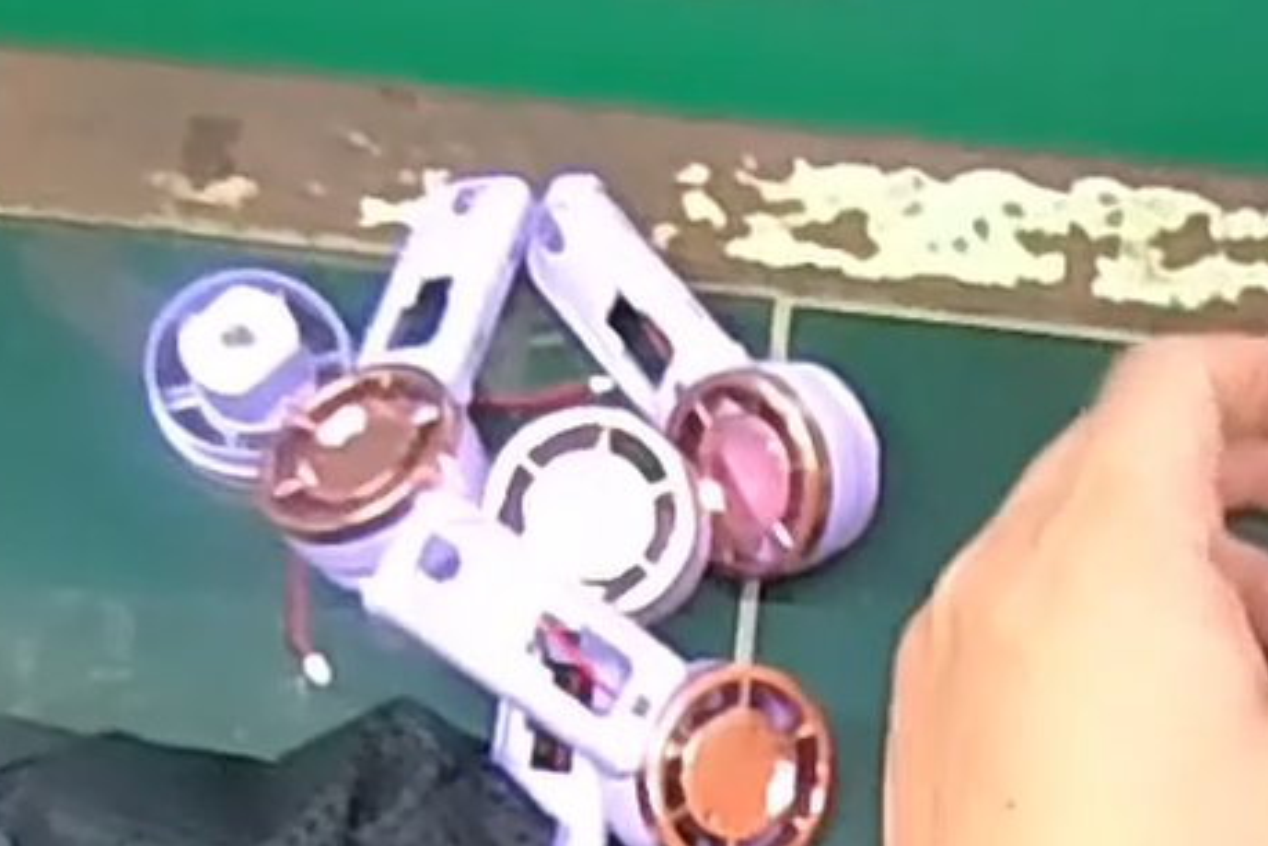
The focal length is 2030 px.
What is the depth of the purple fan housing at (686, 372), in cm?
40.0
